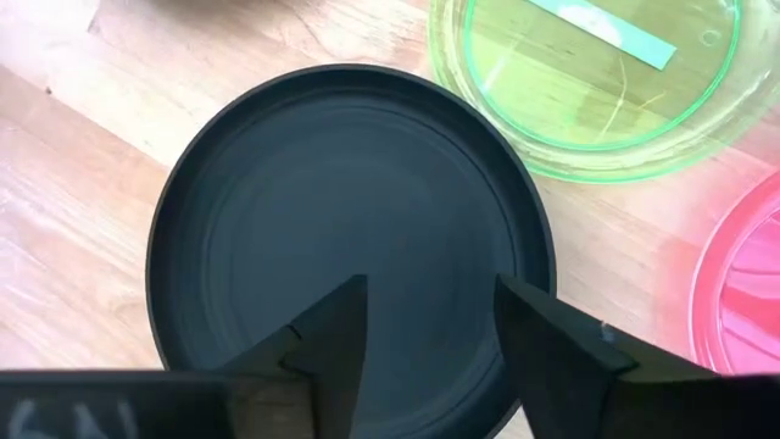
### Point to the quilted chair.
Not visible.

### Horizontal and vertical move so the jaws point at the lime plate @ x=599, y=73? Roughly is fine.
Right 0.09 m, then up 0.06 m.

